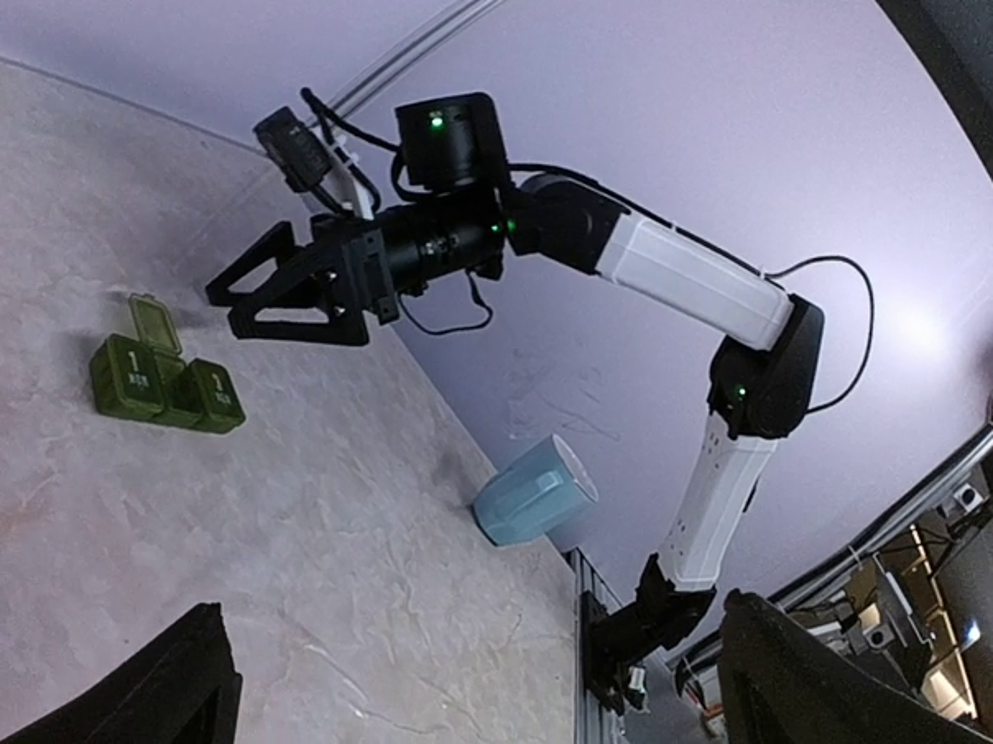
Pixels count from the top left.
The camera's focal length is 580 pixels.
gripper advance to level with the translucent green lid = 21.1 cm.
